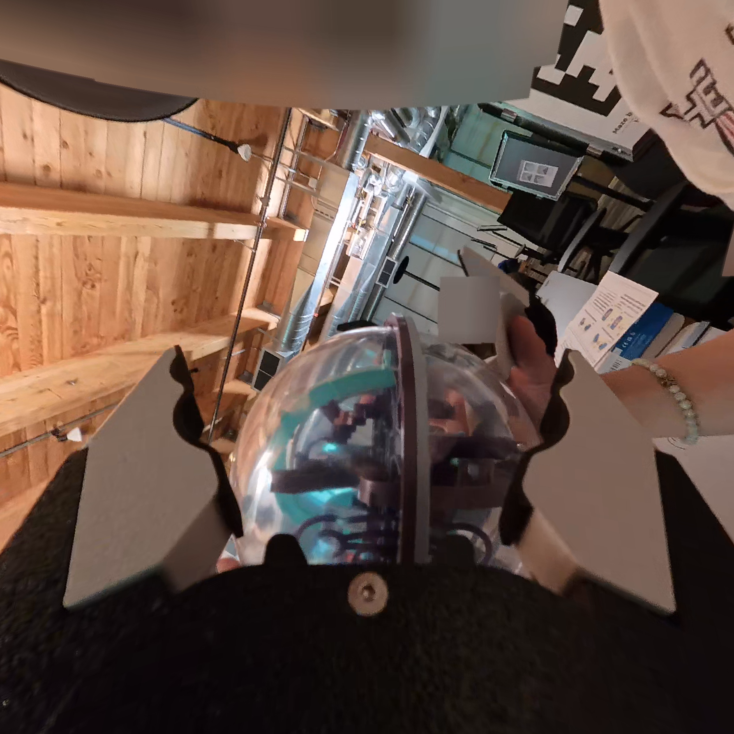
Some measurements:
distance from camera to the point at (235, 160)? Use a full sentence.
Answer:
Relative to the camera, the point at (235, 160) sits at a depth of 309.1 centimeters.
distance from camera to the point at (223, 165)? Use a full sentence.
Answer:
Relative to the camera, the point at (223, 165) sits at a depth of 300.9 centimeters.
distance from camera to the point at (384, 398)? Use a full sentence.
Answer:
Relative to the camera, the point at (384, 398) sits at a depth of 12.3 centimeters.
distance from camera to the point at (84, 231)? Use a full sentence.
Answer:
Relative to the camera, the point at (84, 231) sits at a depth of 189.9 centimeters.
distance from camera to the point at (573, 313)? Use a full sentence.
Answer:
Relative to the camera, the point at (573, 313) sits at a depth of 102.2 centimeters.
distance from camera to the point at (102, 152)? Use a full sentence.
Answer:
Relative to the camera, the point at (102, 152) sits at a depth of 212.3 centimeters.
